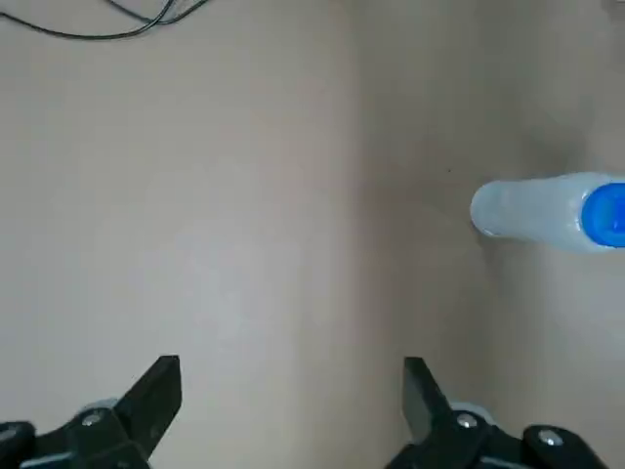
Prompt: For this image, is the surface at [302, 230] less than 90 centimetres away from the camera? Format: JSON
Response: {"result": true}

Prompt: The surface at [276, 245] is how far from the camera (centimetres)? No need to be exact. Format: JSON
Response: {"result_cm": 59}

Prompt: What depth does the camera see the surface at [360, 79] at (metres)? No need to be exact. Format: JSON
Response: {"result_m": 0.57}

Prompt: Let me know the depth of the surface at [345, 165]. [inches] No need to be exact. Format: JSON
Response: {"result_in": 23}

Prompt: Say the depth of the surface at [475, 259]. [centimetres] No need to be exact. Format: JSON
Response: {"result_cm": 60}

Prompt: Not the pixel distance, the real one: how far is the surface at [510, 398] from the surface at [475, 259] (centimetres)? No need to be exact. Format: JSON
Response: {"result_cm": 24}

